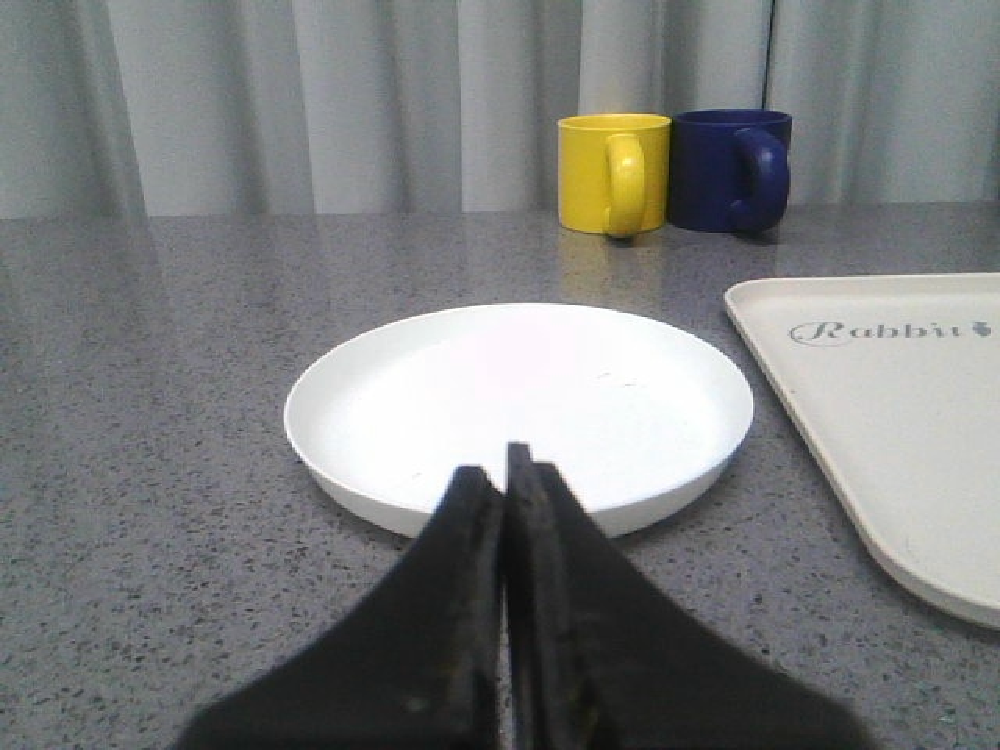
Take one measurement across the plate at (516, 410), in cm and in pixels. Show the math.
Real size: about 17.6 cm
Edges: (283, 420), (752, 420)
Size in pixels = 752 - 283 = 469 px
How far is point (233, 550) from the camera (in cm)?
25.3
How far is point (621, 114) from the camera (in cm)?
63.4
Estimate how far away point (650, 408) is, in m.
0.332
